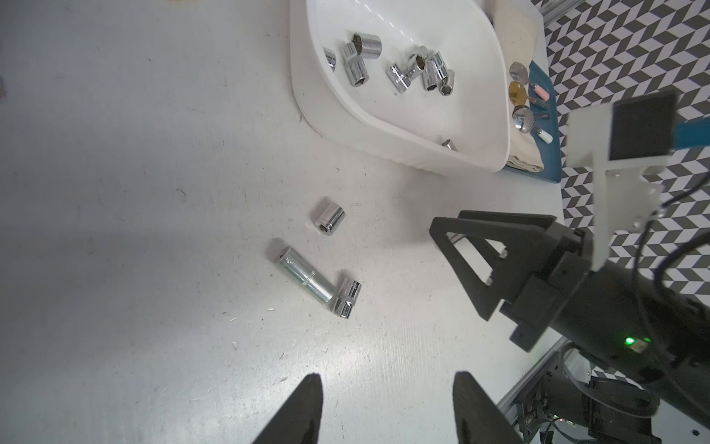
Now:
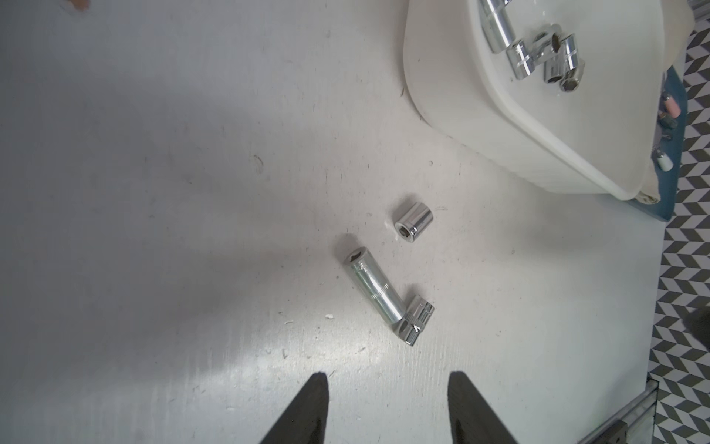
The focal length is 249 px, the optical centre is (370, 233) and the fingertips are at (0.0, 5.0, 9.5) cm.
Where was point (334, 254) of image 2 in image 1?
[265, 257]
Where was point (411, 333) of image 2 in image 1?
[345, 308]
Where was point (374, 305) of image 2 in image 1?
[307, 291]
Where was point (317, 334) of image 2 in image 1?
[261, 325]
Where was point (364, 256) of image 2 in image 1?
[289, 252]
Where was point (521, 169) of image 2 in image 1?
[414, 163]
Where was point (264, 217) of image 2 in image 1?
[195, 237]
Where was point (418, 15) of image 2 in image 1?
[296, 61]
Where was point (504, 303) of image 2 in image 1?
[428, 272]
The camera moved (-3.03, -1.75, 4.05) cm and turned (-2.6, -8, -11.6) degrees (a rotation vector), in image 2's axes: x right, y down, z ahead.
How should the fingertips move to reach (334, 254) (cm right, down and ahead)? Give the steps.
Same point in image 1: (265, 257)
Lens distortion: small
Without the rotation = (265, 257) rotated by (2.6, 8, 11.6) degrees = (302, 228)
Shift in x = 302 − 334 = -32 px
Pixels from centre = 302 − 370 = -68 px
Depth = (focal length × move right − pixels from centre × move ahead) / shift = (249 × (-3.03) − (-68) × 4.05) / (-32) = (-754.47 − (-275.4)) / (-32) = -479.07 / (-32) = 15.0 cm
Right of the camera = (x − centre x) × depth / focal length = (334 − 370) × 15.0 / 249 = -2.2 cm
Down from the camera = (y − centre y) × depth / focal length = (254 − 233) × 15.0 / 249 = 1.3 cm
From the fingertips = (right, down, depth) − fingertips = (-2.2, 1.3, 15.0) − (0.0, 5.0, 9.5) = (-2.2, -3.7, 5.5) cm
Would closing now pinch that exact spot? no
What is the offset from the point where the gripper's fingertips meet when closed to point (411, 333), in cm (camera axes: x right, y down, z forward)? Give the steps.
Same point in image 1: (345, 308)
Lens distortion: small
Without the rotation = (345, 308) rotated by (2.6, 8, 11.6) degrees = (367, 292)
Shift in x = 367 − 411 = -44 px
Pixels from centre = 367 − 370 = -3 px
Depth = (focal length × move right − pixels from centre × move ahead) / shift = (249 × (-3.03) − (-3) × 4.05) / (-44) = (-754.47 − (-12.15)) / (-44) = -742.32 / (-44) = 16.9 cm
Right of the camera ≈ 2.8 cm
Down from the camera ≈ 6.3 cm
From the fingertips = (right, down, depth) − fingertips = (2.8, 6.3, 16.9) − (0.0, 5.0, 9.5) = (2.8, 1.3, 7.4) cm
Would closing now pinch that exact spot? no
